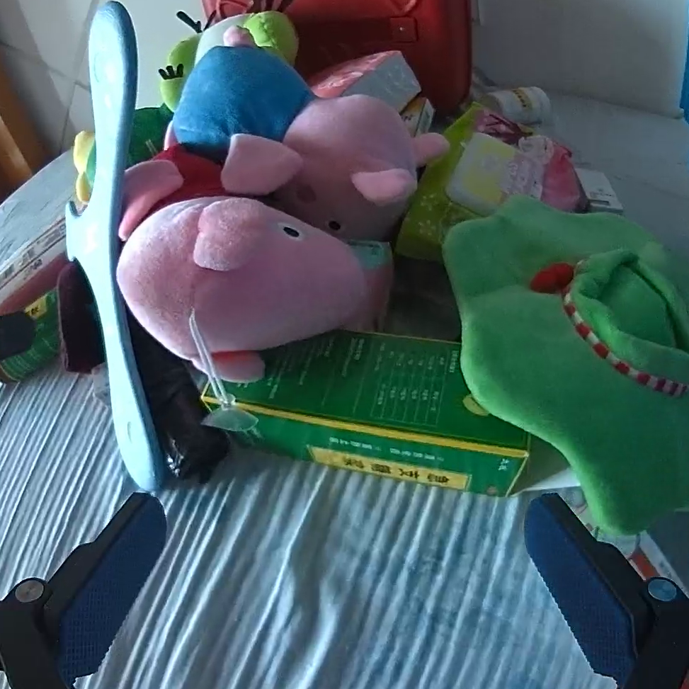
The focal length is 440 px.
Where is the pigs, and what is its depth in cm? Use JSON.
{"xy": [270, 268], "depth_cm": 17.2}
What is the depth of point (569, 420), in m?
0.155
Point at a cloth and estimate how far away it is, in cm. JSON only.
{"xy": [340, 665], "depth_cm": 16.8}
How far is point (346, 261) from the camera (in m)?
0.200
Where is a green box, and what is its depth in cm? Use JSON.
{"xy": [376, 410], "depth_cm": 18.4}
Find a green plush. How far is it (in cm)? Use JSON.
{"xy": [602, 339], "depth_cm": 17.0}
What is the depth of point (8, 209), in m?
0.552
